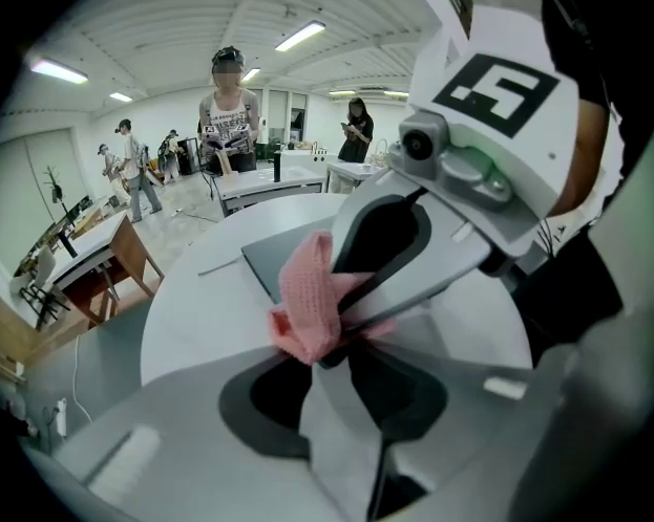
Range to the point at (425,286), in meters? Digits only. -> 0.09
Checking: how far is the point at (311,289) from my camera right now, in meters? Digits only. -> 0.09
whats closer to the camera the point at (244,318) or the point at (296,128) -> point at (244,318)
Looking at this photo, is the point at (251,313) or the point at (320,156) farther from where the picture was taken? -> point at (320,156)
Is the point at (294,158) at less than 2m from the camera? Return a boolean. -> false
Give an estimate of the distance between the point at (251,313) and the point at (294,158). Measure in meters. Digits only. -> 3.86
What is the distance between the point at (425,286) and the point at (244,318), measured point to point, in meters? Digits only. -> 0.14
